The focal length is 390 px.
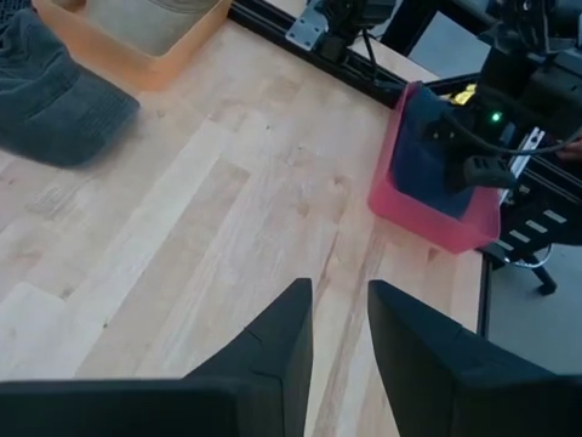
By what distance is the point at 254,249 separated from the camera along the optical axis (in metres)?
0.483

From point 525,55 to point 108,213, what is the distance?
19.07 inches

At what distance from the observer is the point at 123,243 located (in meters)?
0.436

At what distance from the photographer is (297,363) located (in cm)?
7.3

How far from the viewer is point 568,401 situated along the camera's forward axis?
3.6 cm

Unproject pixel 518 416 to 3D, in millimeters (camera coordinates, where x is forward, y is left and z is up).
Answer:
(43, -26, -22)

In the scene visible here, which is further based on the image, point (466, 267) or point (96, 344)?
point (466, 267)

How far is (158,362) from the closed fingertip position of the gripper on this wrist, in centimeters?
33.7

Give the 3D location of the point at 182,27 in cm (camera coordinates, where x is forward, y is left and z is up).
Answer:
(57.2, 15.7, 27.7)

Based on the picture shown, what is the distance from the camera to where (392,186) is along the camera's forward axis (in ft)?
1.807

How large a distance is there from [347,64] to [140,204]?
451 mm

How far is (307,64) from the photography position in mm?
696

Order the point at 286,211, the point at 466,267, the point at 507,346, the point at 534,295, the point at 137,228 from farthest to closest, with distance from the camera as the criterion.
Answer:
the point at 534,295 → the point at 507,346 → the point at 466,267 → the point at 286,211 → the point at 137,228

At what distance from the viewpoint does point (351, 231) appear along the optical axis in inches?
21.45

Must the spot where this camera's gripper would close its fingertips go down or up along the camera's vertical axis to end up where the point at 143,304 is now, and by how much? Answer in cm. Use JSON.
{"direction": "down", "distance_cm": 6.9}

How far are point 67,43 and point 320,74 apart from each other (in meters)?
0.390

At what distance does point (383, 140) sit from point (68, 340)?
52.8cm

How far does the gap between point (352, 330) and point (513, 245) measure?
582 millimetres

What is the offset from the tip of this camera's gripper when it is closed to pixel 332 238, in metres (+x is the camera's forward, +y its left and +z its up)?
(0.421, -0.044, -0.007)

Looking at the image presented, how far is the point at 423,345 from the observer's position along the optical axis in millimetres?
67

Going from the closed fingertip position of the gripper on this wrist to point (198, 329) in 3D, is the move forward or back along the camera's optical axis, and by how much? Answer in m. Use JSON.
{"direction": "forward", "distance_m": 0.308}

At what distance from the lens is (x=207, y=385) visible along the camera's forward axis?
0.117 feet

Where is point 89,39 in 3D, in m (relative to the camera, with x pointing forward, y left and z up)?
(0.511, 0.261, 0.231)

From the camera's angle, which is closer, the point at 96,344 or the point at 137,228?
the point at 96,344

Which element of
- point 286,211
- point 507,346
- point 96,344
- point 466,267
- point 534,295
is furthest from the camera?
point 534,295

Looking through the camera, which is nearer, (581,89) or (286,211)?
(581,89)

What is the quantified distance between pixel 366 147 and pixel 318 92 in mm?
128
